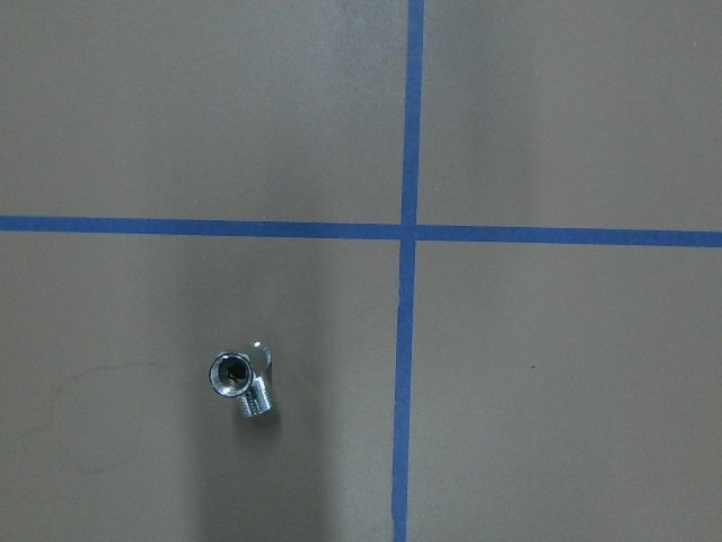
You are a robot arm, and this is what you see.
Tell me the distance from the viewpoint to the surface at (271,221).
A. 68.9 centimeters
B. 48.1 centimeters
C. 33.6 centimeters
C
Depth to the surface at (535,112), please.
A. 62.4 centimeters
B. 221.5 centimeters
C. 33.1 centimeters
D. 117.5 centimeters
C
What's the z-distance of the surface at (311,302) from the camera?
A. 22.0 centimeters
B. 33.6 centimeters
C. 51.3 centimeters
B
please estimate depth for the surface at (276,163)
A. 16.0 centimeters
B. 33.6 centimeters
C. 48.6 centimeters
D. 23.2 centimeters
B
